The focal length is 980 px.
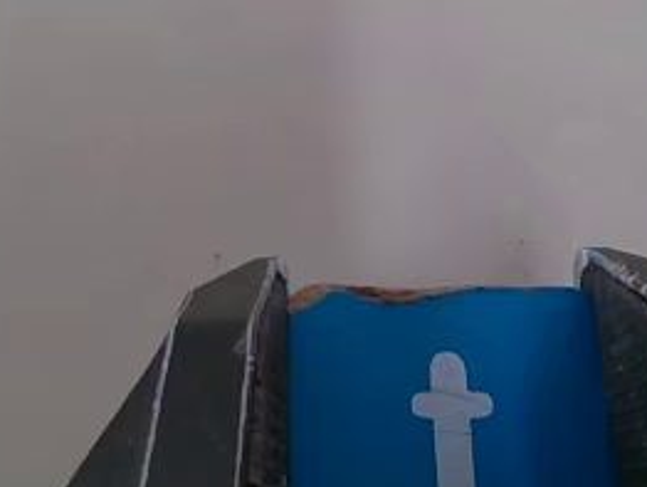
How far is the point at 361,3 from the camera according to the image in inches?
5.28

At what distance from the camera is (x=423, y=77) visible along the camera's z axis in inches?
5.11

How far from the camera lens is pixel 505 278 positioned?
0.395 ft

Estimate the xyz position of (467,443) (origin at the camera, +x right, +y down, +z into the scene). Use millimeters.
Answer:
(13, 18, 90)

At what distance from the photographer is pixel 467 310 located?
0.309ft

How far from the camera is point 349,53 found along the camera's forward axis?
13.2cm

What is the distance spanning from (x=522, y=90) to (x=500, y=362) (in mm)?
48

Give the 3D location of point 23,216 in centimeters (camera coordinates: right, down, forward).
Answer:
(-4.0, -0.4, 12.9)

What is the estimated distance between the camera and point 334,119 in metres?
0.129

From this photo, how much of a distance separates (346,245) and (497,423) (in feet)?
0.130

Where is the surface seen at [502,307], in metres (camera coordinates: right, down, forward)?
(0.017, 0.006, 0.094)

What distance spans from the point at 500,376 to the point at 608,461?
12 mm

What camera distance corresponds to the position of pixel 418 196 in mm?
125

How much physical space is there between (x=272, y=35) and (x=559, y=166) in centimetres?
4.3

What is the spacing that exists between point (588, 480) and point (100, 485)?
4.5 centimetres

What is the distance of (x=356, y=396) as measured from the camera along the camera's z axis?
9.2 centimetres

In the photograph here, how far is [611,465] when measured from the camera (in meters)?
0.088
